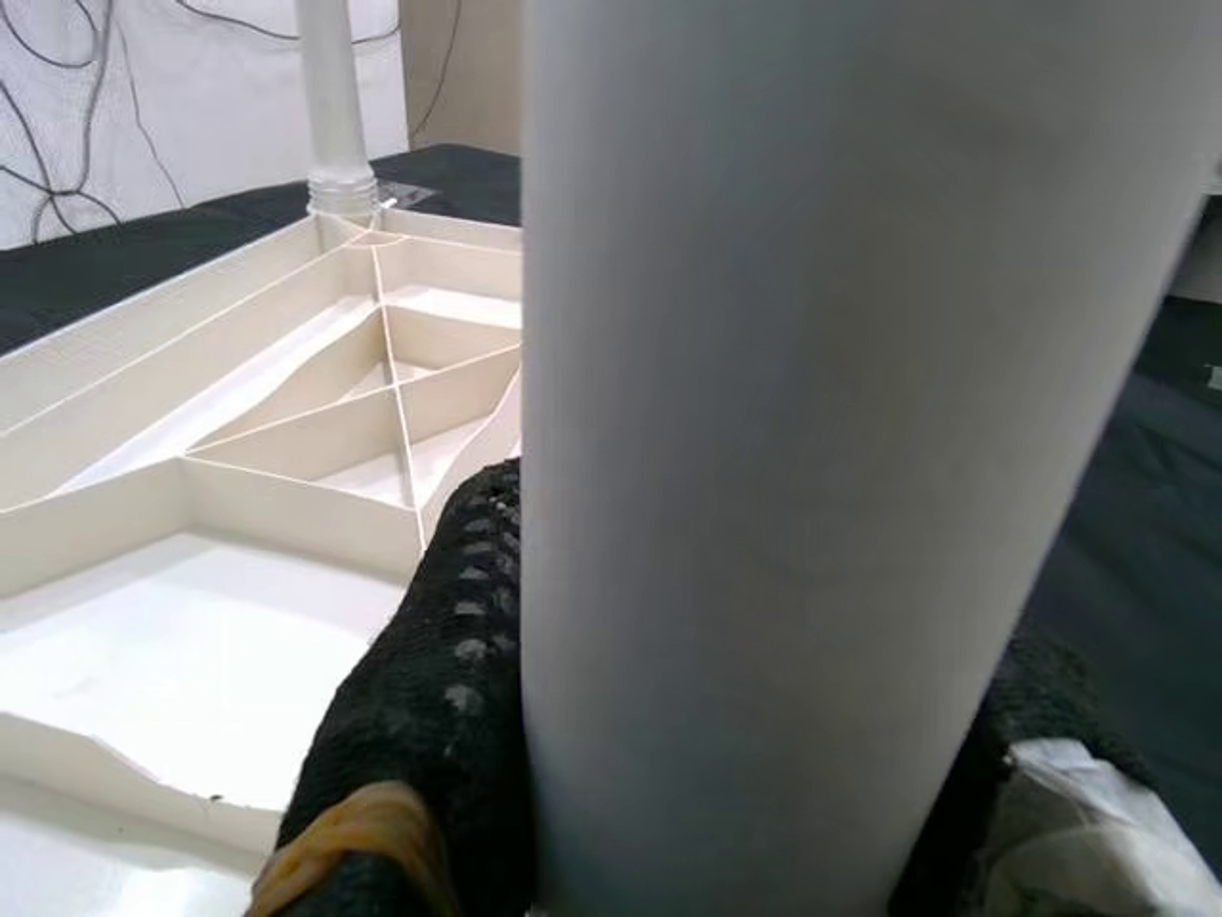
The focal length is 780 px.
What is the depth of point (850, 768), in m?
0.054
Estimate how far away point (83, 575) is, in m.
0.231
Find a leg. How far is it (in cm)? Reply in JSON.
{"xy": [802, 438], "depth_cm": 5.1}
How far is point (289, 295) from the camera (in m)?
0.374
